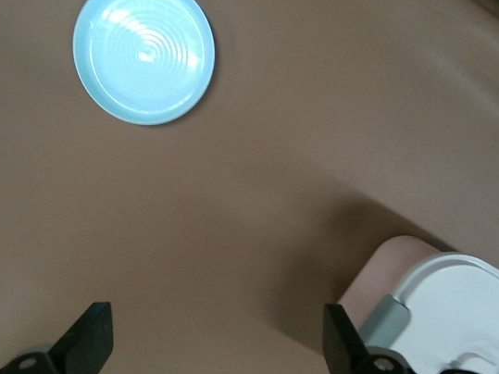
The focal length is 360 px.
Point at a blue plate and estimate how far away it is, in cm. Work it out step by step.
Location: (143, 43)
Edge pixels: (73, 49), (214, 49)
Size in pixels = 214 - 73 = 141 px
Real size ≈ 18.4 cm
Depth = focal length * real size / size in pixels = 360 * 18.4 / 141 = 47.0 cm
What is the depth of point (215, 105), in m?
0.499
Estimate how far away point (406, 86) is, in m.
0.494
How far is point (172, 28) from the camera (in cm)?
47.2
